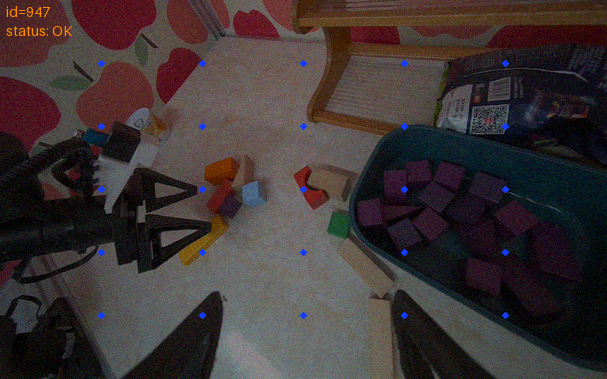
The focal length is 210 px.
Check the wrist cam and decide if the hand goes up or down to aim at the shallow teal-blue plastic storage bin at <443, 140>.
Up.
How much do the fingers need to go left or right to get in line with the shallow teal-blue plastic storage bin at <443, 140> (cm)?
17.2 cm to the right.
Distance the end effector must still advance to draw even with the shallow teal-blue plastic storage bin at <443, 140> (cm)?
20.0 cm.
